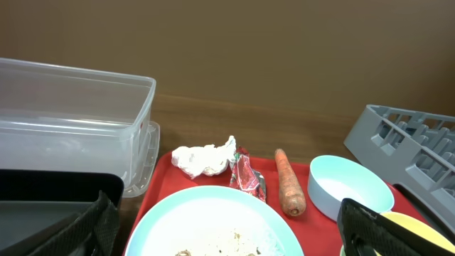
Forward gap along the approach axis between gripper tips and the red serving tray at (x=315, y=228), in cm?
15.0 centimetres
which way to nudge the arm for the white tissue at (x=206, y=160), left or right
Left
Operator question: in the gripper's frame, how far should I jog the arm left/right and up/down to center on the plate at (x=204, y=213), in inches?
1.2 inches left, 6.0 inches down
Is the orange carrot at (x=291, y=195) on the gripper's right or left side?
Right
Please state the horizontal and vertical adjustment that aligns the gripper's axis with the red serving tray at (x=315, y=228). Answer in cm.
11.9 centimetres right, 18.8 centimetres down
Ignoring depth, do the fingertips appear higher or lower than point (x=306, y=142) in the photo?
Lower
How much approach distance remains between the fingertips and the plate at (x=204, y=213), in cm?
14.2 centimetres
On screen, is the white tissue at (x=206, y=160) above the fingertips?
Yes
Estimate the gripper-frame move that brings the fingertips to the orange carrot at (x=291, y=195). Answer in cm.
8.7 centimetres right, 14.7 centimetres down, 17.0 centimetres forward
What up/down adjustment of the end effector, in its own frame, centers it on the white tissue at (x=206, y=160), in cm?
12.6 centimetres down
